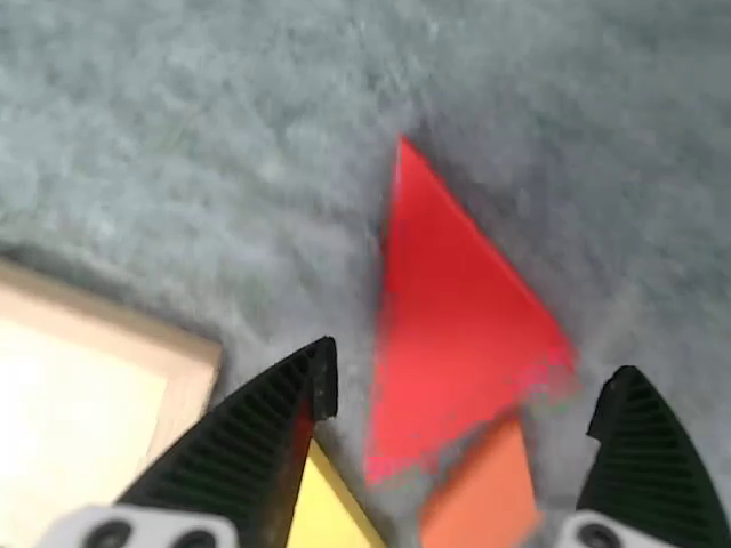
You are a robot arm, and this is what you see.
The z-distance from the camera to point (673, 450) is 8.9 cm.
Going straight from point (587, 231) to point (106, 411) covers 13.5 cm.
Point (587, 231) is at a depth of 12.1 cm.
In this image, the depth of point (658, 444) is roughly 9.1 cm.
